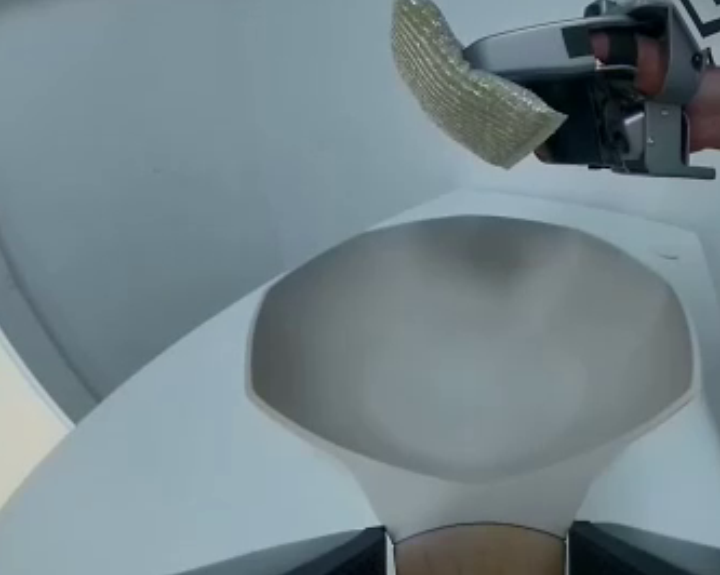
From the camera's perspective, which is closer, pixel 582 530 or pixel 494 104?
pixel 582 530

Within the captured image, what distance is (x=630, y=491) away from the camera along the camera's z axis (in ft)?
0.437

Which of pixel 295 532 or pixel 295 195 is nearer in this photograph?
pixel 295 532

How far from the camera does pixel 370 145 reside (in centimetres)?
105.8

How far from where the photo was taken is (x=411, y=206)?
3.456 feet

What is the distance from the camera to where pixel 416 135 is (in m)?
0.940

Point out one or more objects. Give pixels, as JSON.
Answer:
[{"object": "pan", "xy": [461, 351]}]

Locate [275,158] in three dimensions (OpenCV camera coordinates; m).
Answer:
(-0.346, -0.509, 1.370)

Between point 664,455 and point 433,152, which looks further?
point 433,152

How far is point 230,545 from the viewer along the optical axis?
20.1 centimetres

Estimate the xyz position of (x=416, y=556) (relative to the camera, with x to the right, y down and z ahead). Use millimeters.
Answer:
(10, 70, 68)

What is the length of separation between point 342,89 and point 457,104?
100.0 cm

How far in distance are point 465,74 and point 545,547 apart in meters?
0.220

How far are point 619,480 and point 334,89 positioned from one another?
1.219m

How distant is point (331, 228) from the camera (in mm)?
1338

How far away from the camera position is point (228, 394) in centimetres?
34.9

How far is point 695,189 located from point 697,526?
0.757m

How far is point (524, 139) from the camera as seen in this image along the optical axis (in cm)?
17.4
